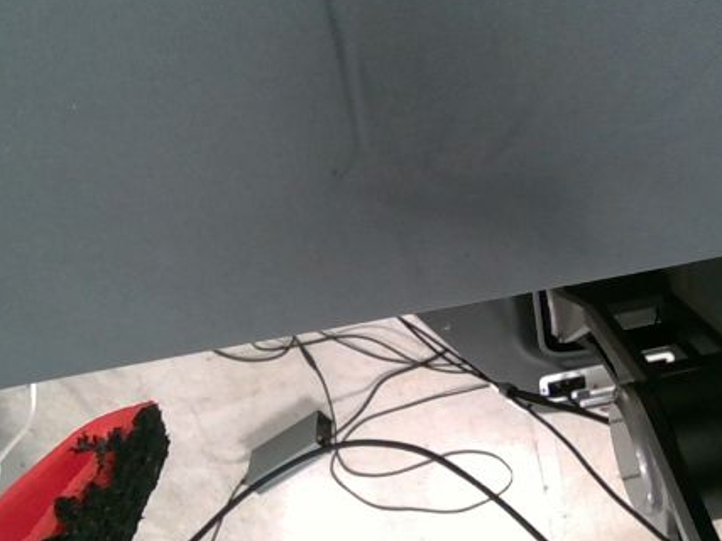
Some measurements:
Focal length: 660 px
(1) How much distance separates the camera from the point at (367, 399)?
Solution: 61.4 inches.
(2) From where the camera sits, does the point at (665, 535) lie nearer than the point at (164, 345)?
Solution: No.
(3) How far away from the viewer does the point at (43, 114) sit?
Solution: 8.9 inches.
(4) Guess how far the point at (229, 122) is from the lens.
Solution: 8.9 inches.
